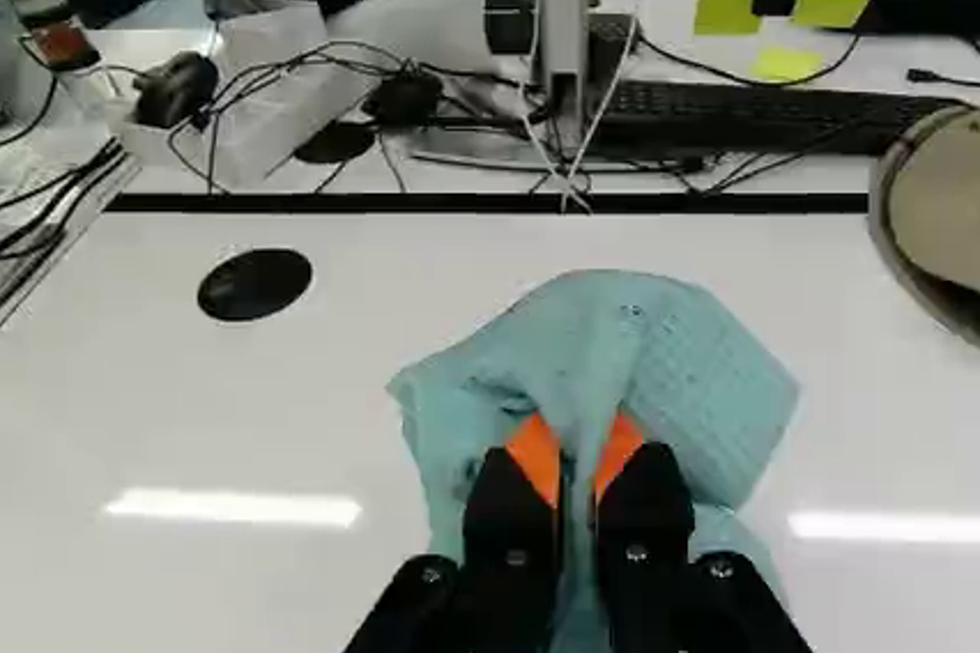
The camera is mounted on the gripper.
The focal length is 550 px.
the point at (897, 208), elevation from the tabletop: 1.7 cm
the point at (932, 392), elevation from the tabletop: 0.0 cm
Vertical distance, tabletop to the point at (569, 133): 3.3 cm
